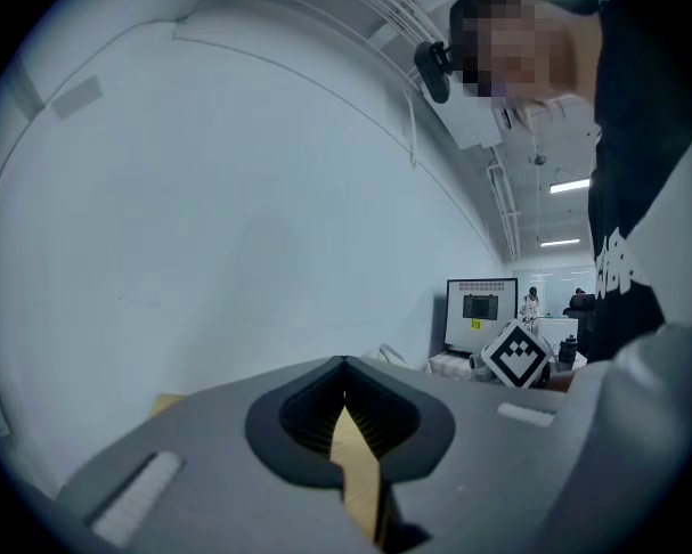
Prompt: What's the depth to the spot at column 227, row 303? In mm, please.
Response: I'd say 420 mm.

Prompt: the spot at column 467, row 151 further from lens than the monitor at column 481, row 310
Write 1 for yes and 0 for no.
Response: 1

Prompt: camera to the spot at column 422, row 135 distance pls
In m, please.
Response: Roughly 1.269 m.

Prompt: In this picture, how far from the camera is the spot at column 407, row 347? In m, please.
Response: 0.904 m or so.

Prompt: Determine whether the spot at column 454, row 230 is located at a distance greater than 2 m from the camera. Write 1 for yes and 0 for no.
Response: 0

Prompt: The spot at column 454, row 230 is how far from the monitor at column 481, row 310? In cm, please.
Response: It comes to 92.1 cm.

